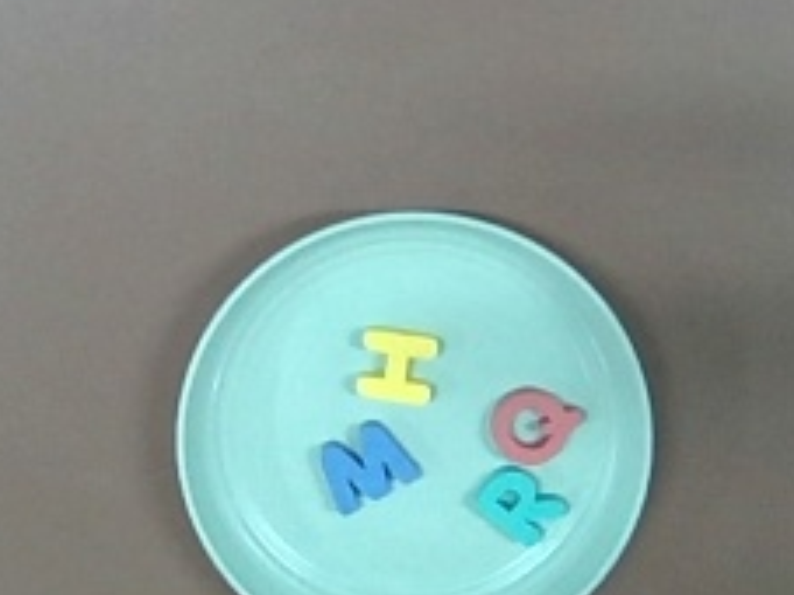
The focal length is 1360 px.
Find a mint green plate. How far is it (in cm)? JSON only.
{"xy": [407, 575], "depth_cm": 59.6}
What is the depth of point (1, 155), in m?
0.576
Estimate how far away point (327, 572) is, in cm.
59.6
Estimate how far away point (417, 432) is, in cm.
58.8
